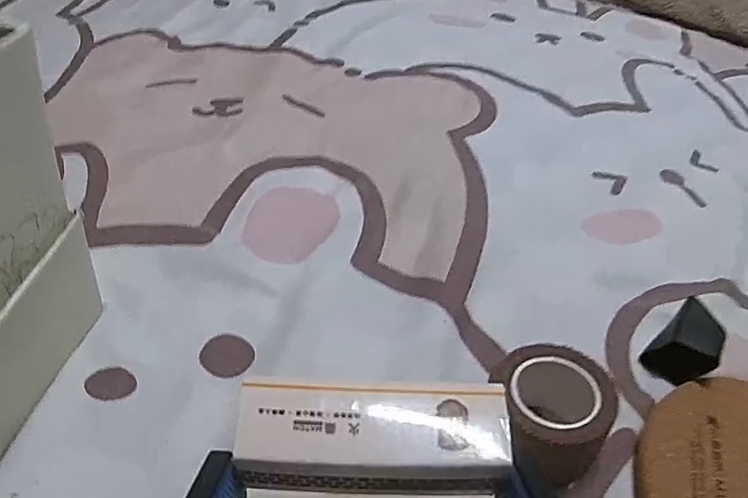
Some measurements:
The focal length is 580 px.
To bring the round cork coaster @ (744, 497) to the middle of the view, should the viewport pan right or left? right
To retreat from the round cork coaster @ (744, 497), should a gripper at the image's centre head left or right in the picture? left
